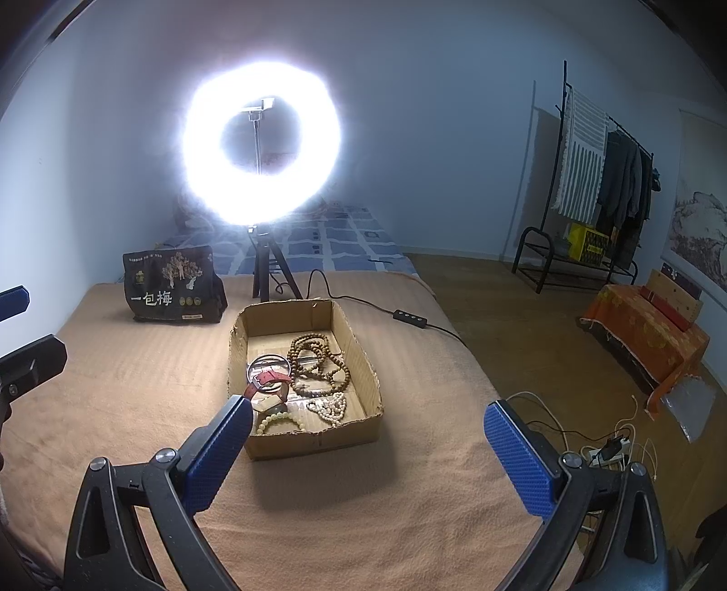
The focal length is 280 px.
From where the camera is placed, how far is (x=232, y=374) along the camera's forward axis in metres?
0.326

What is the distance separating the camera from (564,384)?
2.997 feet

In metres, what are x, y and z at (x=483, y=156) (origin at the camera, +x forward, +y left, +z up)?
(1.613, -0.831, 1.132)

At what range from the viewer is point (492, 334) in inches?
47.16

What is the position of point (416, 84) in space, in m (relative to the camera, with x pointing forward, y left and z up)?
(1.291, -0.319, 1.464)

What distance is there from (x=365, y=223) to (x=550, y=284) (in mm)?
1478

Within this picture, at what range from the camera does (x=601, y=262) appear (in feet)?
5.450

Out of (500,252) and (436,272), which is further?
(500,252)

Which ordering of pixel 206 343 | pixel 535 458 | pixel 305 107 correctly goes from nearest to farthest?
pixel 535 458
pixel 305 107
pixel 206 343

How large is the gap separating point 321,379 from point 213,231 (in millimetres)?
1000

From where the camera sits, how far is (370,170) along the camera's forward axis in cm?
160.8

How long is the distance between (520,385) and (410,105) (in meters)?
1.679

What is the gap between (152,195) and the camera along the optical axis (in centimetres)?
82.3

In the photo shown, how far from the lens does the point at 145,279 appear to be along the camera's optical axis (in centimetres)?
44.8

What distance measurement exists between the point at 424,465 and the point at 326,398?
16.0 cm

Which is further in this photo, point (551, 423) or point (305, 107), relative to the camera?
point (551, 423)

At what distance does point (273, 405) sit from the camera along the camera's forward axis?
33.8 cm

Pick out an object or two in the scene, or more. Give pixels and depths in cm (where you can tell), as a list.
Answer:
- white bead string (330, 408)
- pale bead bracelet (279, 417)
- brown bead necklace (321, 359)
- black printed bag (172, 284): 46.4 cm
- red-strapped watch (267, 380): 31.3 cm
- shallow cardboard box (358, 359): 39.4 cm
